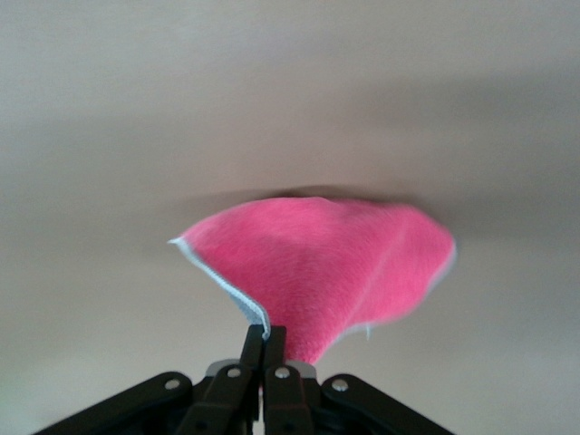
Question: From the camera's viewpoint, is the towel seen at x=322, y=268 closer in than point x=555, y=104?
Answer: Yes.

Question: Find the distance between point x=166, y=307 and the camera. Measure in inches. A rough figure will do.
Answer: Depth: 15 inches.

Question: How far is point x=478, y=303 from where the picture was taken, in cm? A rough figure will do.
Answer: Close to 34 centimeters.

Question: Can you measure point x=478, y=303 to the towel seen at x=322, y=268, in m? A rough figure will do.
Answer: roughly 0.23 meters

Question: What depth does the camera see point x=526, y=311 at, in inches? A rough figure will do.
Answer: Approximately 13 inches.

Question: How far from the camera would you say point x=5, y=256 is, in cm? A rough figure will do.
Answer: 39 centimeters, roughly.

